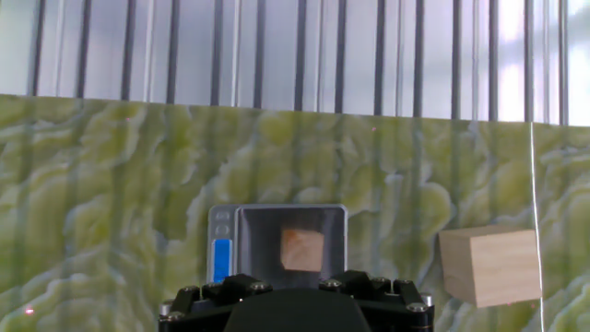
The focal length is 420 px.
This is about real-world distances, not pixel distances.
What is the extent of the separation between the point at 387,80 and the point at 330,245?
17.4 centimetres

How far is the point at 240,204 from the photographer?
0.390 m

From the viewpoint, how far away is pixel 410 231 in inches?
16.04

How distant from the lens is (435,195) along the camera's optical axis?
41.3cm

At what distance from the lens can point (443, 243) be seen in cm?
40.3

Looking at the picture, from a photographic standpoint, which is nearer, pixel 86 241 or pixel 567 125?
pixel 86 241

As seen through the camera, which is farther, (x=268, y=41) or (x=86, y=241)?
(x=268, y=41)

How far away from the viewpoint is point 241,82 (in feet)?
1.317

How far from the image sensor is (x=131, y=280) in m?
0.374

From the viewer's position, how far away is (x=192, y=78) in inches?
15.61

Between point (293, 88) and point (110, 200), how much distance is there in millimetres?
199

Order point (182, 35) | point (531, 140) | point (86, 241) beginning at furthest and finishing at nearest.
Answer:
1. point (531, 140)
2. point (182, 35)
3. point (86, 241)

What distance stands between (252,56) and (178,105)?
0.279ft

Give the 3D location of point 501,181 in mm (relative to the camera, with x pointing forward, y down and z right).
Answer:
(422, 9, 205)

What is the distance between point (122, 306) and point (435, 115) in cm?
34.7

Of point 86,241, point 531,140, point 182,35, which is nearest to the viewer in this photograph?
point 86,241

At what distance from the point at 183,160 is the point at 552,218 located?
372 mm

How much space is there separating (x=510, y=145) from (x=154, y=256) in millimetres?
365

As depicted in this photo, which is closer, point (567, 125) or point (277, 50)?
point (277, 50)

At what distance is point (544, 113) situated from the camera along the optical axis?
435mm

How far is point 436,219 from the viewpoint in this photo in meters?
0.411

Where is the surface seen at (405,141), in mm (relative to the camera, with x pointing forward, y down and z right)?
(414, -30, 106)

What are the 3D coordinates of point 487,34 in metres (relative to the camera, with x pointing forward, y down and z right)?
(0.435, -0.143, 0.196)
